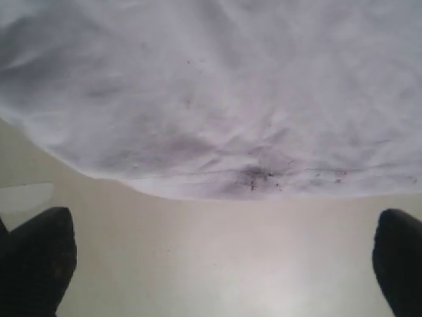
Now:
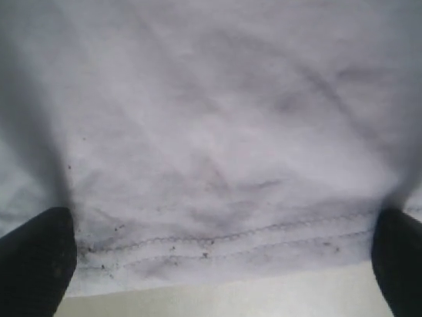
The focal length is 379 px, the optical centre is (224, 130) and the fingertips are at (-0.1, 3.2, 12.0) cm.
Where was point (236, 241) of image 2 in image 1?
[358, 173]
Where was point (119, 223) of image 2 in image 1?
[291, 159]
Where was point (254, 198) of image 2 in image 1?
[373, 149]
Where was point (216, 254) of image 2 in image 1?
[345, 180]
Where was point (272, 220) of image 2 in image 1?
[382, 162]
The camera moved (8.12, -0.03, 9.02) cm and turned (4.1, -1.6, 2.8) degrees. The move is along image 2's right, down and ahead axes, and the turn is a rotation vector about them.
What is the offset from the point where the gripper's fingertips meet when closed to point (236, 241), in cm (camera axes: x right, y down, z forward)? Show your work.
Same point in image 1: (358, 173)
Lens distortion: small
Corrected for the turn = (358, 173) rotated by (-4.1, 1.6, -2.8) degrees = (374, 194)
Shift in x = 374 − 236 = 138 px
Pixels from centre = 374 − 224 = 150 px
Depth = (focal length × move right − pixels from centre × move ahead) / shift = (379 × 8.12 − 150 × 9.02) / 138 = (3077.48 − 1353) / 138 = 1724.48 / 138 = 12.5 cm
Right of the camera = (x − centre x) × depth / focal length = (236 − 224) × 12.5 / 379 = 0.4 cm
Down from the camera = (y − centre y) × depth / focal length = (241 − 130) × 12.5 / 379 = 3.7 cm
Offset = (right, down, depth) − fingertips = (0.4, 3.7, 12.5) − (-0.1, 3.2, 12.0) = (0.5, 0.5, 0.5) cm
Would the fingertips close on that exact spot? yes
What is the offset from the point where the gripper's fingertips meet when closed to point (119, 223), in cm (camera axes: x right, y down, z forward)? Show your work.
Same point in image 1: (291, 159)
Lens distortion: small
Corrected for the turn = (291, 159) rotated by (-4.1, 1.6, -2.8) degrees = (305, 183)
Shift in x = 305 − 119 = 186 px
Pixels from centre = 305 − 224 = 81 px
Depth = (focal length × move right − pixels from centre × move ahead) / shift = (379 × 8.12 − 81 × 9.02) / 186 = (3077.48 − 730.62) / 186 = 2346.86 / 186 = 12.6 cm
Right of the camera = (x − centre x) × depth / focal length = (119 − 224) × 12.6 / 379 = -3.5 cm
Down from the camera = (y − centre y) × depth / focal length = (223 − 130) × 12.6 / 379 = 3.1 cm
Offset = (right, down, depth) − fingertips = (-3.5, 3.1, 12.6) − (-0.1, 3.2, 12.0) = (-3.4, -0.1, 0.6) cm
Would the fingertips close on that exact spot? maybe
